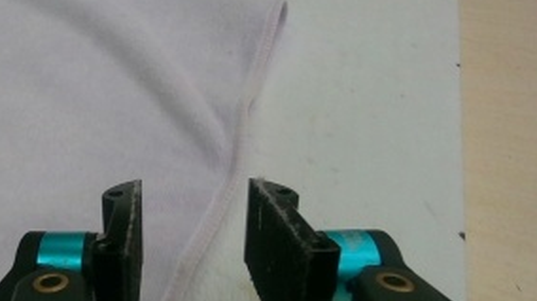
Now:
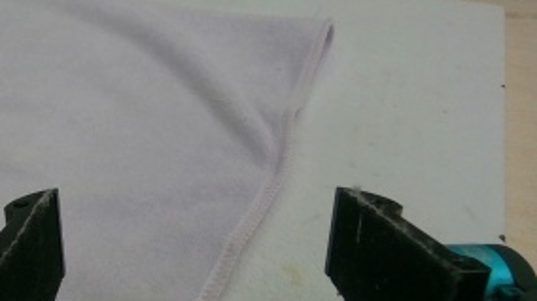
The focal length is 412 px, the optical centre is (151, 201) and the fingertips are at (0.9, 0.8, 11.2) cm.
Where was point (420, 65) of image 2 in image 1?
[376, 43]
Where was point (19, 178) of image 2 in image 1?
out of view
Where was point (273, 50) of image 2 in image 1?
[224, 31]
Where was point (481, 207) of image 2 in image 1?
[440, 202]
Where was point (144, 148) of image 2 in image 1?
[85, 153]
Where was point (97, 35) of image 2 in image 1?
[31, 17]
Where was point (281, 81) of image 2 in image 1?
[233, 68]
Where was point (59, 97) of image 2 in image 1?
out of view
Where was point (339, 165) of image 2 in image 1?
[297, 162]
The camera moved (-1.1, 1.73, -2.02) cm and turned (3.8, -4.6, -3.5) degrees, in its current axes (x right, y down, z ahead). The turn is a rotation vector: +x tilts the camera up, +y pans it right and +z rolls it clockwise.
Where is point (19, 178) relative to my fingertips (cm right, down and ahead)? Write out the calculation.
Same point in image 1: out of view, so can't triangulate
Estimated depth ≈ 21.5 cm
Right of the camera = (x − centre x) × depth ÷ focal length = (19 − 151) × 21.5 ÷ 412 = -6.9 cm
Down from the camera = (y − centre y) × depth ÷ focal length = (178 − 201) × 21.5 ÷ 412 = -1.2 cm
From the fingertips = (right, down, depth) − fingertips = (-6.9, -1.2, 21.5) − (0.9, 0.8, 11.2) = (-7.8, -2.0, 10.3) cm
Between the fingers? no
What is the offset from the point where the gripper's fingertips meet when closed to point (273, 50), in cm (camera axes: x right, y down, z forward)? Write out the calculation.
Same point in image 1: (224, 31)
Lens distortion: small
Without the rotation = (224, 31) rotated by (-3.8, 4.6, 3.5) degrees = (266, 65)
Parallax in y = 65 − 50 = 15 px
Pixels from centre = 65 − 201 = -136 px
Depth = (focal length × move down − pixels from centre × move ahead) ÷ parallax = (412 × 1.73 − (-136) × (-2.02)) ÷ 15 = (712.76 − 274.72) ÷ 15 = 438.04 ÷ 15 = 29.2 cm
Right of the camera = (x − centre x) × depth ÷ focal length = (273 − 151) × 29.2 ÷ 412 = 8.6 cm
Down from the camera = (y − centre y) × depth ÷ focal length = (50 − 201) × 29.2 ÷ 412 = -10.7 cm
From the fingertips = (right, down, depth) − fingertips = (8.6, -10.7, 29.2) − (0.9, 0.8, 11.2) = (7.7, -11.5, 18.0) cm
Between the fingers? no
